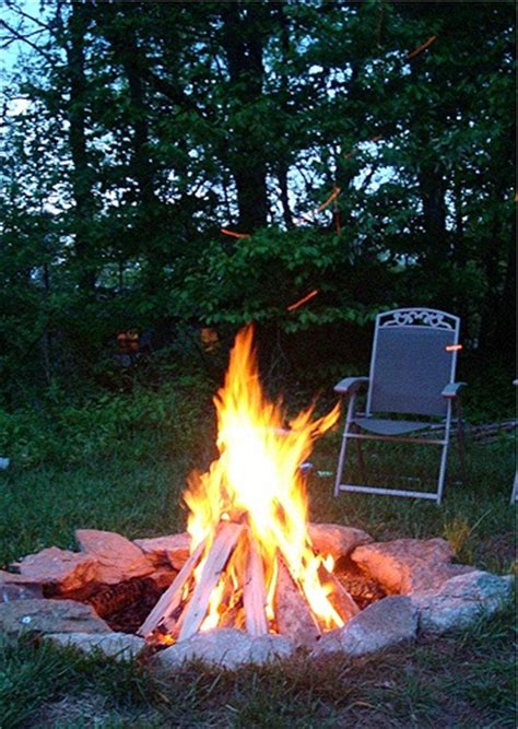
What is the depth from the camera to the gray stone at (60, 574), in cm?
301.6
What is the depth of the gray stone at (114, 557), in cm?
319.5
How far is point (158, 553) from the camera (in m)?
3.289
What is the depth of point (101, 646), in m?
2.277
